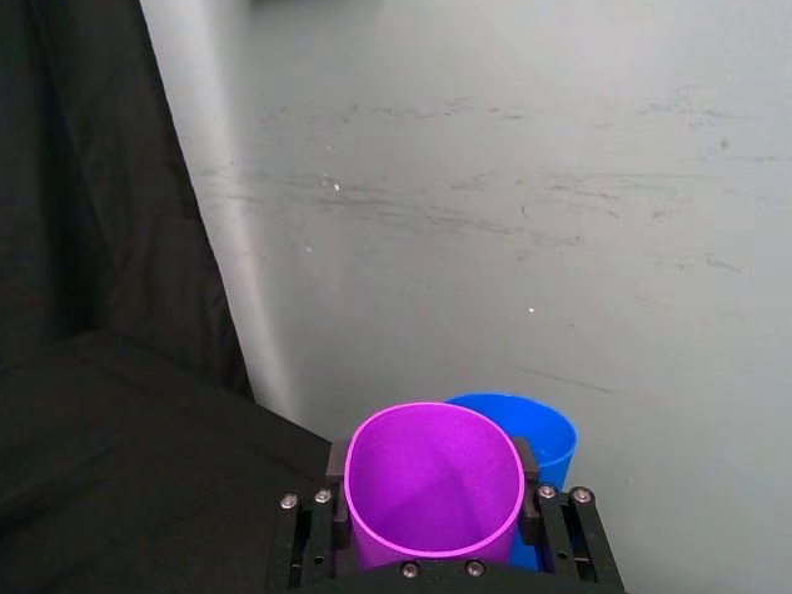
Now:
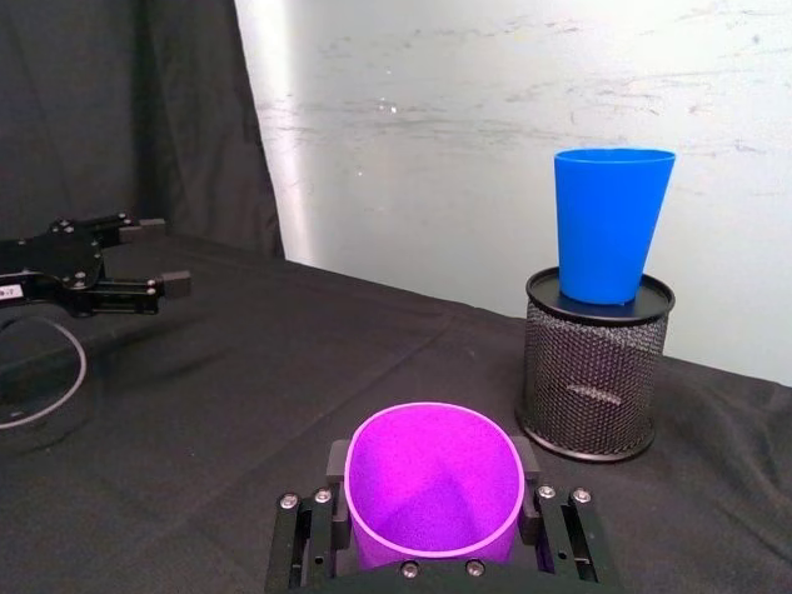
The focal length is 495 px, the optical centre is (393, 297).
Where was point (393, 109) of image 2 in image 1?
[336, 186]
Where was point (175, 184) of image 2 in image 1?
[106, 270]
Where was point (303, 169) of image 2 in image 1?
[252, 239]
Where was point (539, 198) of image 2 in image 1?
[494, 294]
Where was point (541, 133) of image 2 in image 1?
[490, 225]
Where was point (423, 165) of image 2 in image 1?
[371, 247]
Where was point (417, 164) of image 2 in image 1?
[364, 246]
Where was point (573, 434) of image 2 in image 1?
out of view
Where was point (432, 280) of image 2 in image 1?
[388, 366]
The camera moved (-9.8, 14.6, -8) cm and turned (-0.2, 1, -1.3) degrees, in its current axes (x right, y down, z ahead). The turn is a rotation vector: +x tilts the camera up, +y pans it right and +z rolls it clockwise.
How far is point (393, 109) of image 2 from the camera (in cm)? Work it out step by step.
Match in image 1: (336, 186)
Lens distortion: small
Without the rotation = (336, 186) rotated by (0.2, -1, 1.3) degrees = (330, 183)
Parallax in y = 183 - 109 = 74 px
Pixels from centre = 183 - 297 = -114 px
Depth = (focal length * move down - pixels from centre * move ahead) / parallax = (495 * 14.6 - (-114) * (-8)) / 74 = (7227 - 912) / 74 = 6315 / 74 = 85.3 cm
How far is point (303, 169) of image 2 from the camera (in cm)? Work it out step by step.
Match in image 1: (252, 239)
Lens distortion: small
Without the rotation = (252, 239) rotated by (0.2, -1, 1.3) degrees = (244, 234)
Parallax in y = 234 - 169 = 65 px
Pixels from centre = 234 - 297 = -63 px
Depth = (focal length * move down - pixels from centre * move ahead) / parallax = (495 * 14.6 - (-63) * (-8)) / 65 = (7227 - 504) / 65 = 6723 / 65 = 103.4 cm
